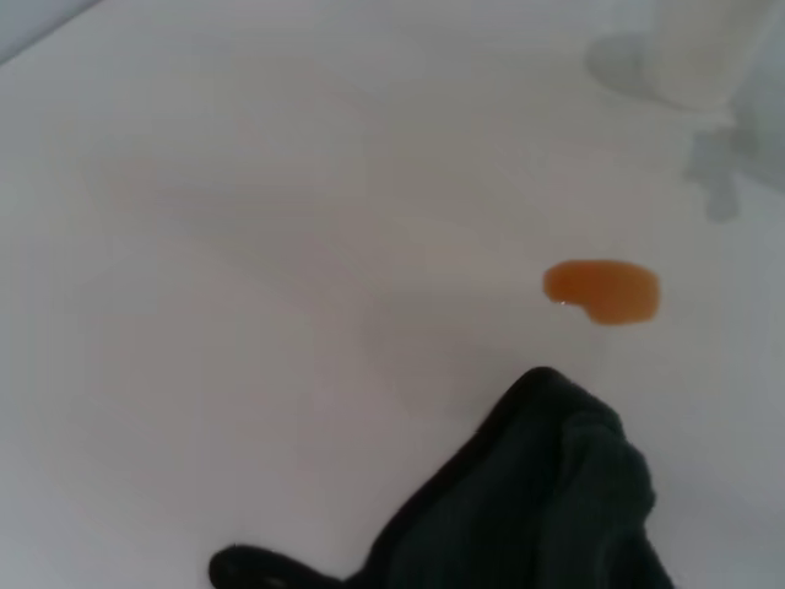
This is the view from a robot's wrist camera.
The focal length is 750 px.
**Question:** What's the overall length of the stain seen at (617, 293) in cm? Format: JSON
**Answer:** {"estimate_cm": 4.9}

